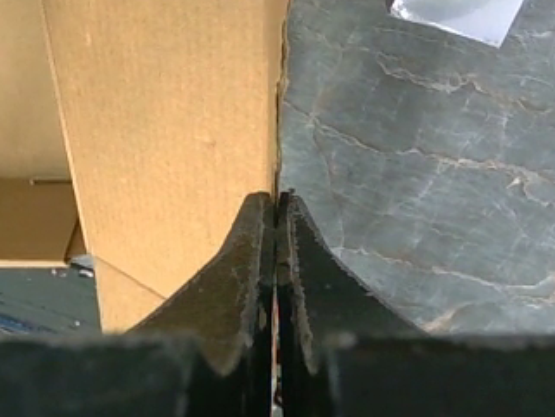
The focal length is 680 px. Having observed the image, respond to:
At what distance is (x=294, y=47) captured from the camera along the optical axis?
0.276 metres

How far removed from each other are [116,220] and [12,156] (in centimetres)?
8.8

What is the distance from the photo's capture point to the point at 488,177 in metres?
0.319

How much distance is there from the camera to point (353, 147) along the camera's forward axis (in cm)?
31.0

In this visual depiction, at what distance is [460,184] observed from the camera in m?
0.323

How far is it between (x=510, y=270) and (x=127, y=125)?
0.756 feet

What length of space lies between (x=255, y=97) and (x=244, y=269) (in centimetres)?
8.5

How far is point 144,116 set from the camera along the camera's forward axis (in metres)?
0.211

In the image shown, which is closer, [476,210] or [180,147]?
[180,147]

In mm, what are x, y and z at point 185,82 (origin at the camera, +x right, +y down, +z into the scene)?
(-26, -36, 191)

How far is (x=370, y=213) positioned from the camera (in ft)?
1.103

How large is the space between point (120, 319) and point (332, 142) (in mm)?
120

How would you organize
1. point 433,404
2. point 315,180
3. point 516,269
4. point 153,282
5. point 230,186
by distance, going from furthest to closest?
point 516,269, point 315,180, point 153,282, point 230,186, point 433,404

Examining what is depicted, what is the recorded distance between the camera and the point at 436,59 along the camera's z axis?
27.8cm

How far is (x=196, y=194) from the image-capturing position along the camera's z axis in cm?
21.8

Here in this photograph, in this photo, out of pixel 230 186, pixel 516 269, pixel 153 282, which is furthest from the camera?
pixel 516 269

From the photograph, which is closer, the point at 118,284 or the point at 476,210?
the point at 118,284

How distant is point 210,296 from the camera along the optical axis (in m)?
0.092

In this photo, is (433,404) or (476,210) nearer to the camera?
(433,404)

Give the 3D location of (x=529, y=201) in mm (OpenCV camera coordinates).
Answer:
(123, -4, 329)

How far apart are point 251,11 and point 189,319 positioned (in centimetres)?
9.9

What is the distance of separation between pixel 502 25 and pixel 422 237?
144 millimetres

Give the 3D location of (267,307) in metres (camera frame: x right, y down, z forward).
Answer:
(-0.001, 0.013, 0.092)
